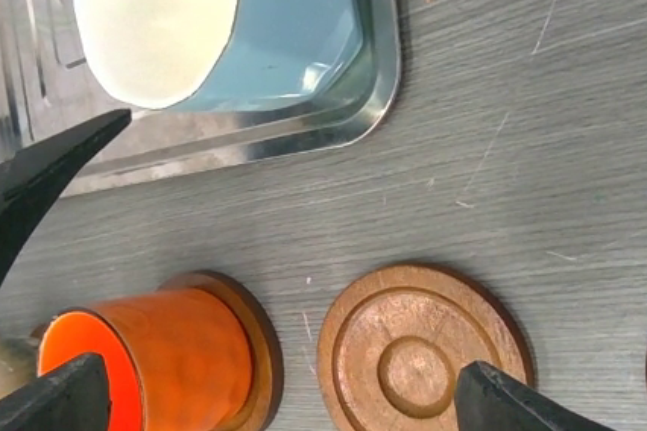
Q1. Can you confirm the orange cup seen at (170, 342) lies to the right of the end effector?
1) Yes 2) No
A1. 2

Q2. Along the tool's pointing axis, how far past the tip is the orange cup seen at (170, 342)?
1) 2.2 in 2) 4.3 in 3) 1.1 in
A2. 2

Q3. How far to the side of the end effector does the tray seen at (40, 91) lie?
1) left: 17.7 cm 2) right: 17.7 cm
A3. 1

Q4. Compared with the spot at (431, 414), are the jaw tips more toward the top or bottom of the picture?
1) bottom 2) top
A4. 2

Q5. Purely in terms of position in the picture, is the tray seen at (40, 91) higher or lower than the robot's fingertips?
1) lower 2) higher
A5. 2

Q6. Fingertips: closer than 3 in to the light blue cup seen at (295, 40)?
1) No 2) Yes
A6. 1

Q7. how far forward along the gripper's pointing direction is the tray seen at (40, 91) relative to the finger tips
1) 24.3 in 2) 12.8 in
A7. 2

